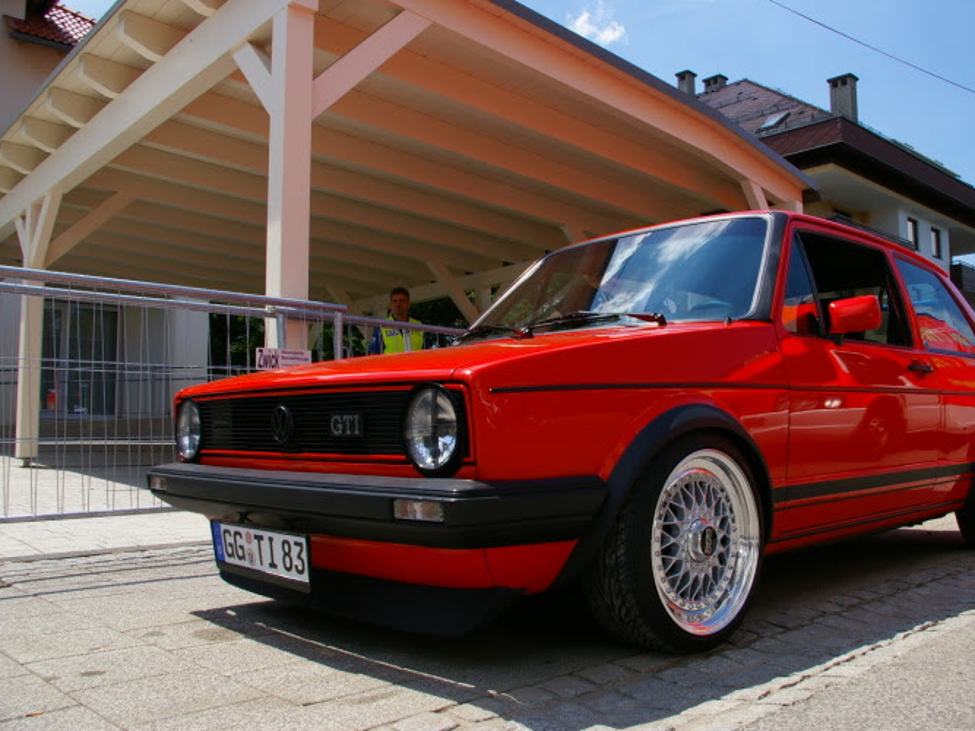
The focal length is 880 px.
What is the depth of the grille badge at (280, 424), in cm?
222.4
